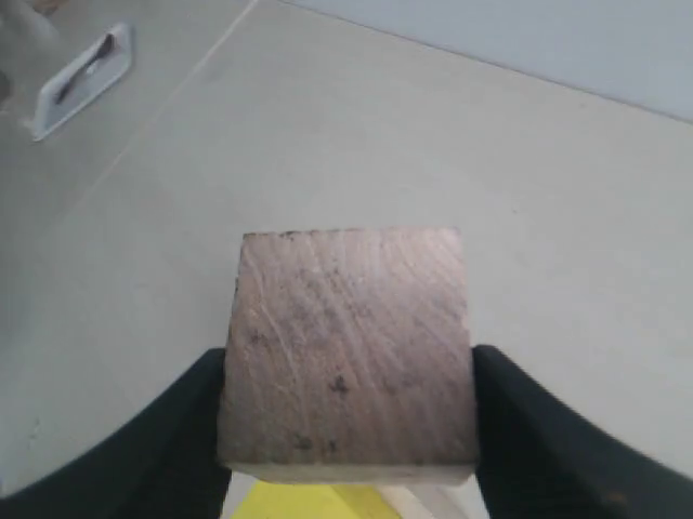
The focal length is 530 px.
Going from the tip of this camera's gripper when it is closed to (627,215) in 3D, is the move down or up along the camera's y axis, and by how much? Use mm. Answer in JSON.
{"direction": "up", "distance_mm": 51}

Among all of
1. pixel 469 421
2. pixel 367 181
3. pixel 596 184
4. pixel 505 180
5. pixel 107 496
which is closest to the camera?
pixel 107 496

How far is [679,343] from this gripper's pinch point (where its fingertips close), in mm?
319

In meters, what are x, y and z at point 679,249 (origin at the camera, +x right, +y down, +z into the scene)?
(0.236, 0.008, 0.381)

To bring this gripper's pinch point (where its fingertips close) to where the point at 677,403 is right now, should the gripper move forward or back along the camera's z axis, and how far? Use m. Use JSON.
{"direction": "forward", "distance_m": 0.215}

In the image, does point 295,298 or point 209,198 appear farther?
point 209,198

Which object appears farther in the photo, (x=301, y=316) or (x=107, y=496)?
(x=301, y=316)

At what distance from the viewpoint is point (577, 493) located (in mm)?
70

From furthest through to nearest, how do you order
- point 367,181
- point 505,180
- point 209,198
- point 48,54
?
point 48,54, point 209,198, point 367,181, point 505,180

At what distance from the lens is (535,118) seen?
0.49m

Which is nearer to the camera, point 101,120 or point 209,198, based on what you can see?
point 209,198

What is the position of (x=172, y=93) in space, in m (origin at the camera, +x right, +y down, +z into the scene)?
(-0.277, -0.233, 0.865)

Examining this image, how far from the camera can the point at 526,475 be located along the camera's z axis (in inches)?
3.35

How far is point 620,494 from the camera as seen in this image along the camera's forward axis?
0.07 metres

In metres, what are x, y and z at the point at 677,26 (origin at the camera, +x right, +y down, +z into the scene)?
(0.218, -0.139, 0.353)

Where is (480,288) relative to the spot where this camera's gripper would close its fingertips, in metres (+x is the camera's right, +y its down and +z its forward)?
(0.110, 0.008, 0.319)

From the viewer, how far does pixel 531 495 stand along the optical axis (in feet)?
0.27

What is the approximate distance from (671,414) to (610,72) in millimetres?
260

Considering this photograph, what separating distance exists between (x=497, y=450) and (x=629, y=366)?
31.2cm

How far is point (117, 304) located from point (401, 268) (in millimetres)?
635

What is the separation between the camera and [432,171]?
52.3cm

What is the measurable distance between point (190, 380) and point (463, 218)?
40.4 cm

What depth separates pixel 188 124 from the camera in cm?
79.1

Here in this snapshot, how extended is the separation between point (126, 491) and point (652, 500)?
66 millimetres

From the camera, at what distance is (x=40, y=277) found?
79.2 cm

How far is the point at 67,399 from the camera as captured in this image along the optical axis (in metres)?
0.63

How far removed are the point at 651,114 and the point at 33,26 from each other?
147.0 cm
